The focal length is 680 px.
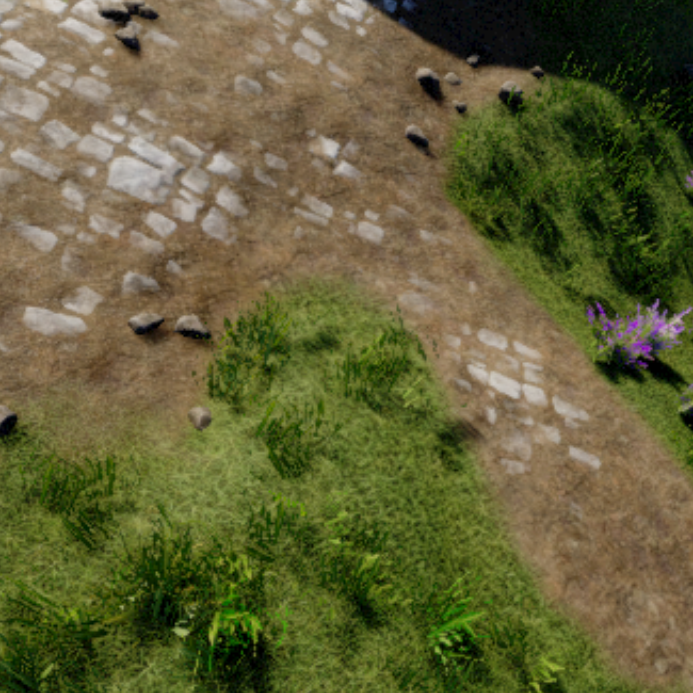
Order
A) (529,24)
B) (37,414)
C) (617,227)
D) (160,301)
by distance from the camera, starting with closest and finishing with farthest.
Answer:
(37,414) → (160,301) → (617,227) → (529,24)

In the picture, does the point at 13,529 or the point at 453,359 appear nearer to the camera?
the point at 13,529

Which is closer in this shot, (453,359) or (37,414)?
(37,414)

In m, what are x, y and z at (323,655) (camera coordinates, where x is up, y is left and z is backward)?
(-2.03, 0.15, -4.31)

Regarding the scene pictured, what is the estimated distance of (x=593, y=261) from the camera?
8.49 meters

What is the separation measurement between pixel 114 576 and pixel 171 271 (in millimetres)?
2955

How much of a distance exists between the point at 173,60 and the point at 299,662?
19.7 ft

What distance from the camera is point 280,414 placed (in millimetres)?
5593

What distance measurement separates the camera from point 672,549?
5601 millimetres

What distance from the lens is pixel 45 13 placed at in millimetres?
7507

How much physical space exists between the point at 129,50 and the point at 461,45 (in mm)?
4290

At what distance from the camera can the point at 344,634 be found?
4424mm

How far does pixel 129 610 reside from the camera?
4411 mm

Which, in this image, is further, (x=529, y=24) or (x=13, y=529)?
(x=529, y=24)

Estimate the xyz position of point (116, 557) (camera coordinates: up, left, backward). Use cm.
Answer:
(-129, 135, -423)

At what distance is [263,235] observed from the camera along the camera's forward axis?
22.9 feet

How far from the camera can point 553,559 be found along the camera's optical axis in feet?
16.8

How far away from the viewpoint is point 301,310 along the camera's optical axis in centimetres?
667

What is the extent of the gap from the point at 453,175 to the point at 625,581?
17.4 feet

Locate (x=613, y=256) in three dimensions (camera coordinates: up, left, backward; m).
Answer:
(1.14, -3.43, -8.58)

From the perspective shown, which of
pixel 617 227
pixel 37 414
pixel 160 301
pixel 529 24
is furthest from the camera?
pixel 529 24

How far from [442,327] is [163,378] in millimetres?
2676

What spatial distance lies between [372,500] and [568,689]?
2034 mm
